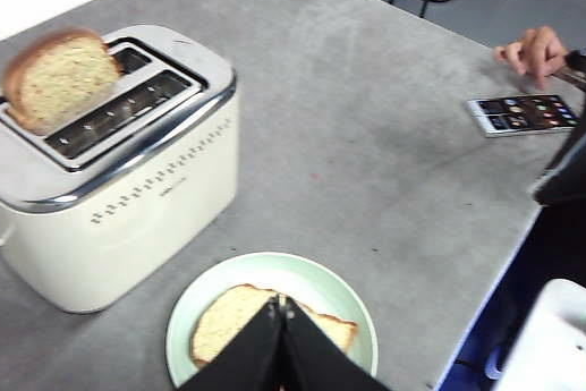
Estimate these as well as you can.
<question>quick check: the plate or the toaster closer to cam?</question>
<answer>The toaster</answer>
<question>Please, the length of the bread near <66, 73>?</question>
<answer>Approx. 9.8 cm</answer>
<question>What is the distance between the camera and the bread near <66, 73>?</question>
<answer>Approx. 44.6 cm</answer>
